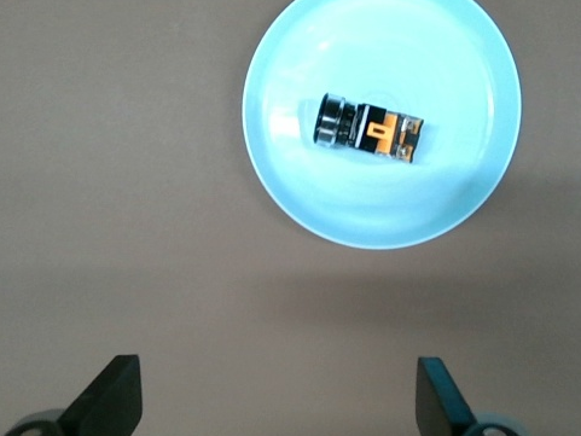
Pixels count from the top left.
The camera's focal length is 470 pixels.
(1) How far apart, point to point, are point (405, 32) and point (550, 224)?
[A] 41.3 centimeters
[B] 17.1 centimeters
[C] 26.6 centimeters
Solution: [B]
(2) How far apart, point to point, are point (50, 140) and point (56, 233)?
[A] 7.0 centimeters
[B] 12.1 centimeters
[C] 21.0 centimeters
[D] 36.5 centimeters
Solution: [A]
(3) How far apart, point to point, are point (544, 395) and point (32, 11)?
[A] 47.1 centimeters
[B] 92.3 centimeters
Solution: [A]
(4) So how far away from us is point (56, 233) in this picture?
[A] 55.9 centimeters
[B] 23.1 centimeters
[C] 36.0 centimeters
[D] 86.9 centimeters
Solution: [C]
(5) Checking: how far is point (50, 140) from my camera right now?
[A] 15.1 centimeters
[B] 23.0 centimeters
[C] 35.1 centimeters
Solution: [C]
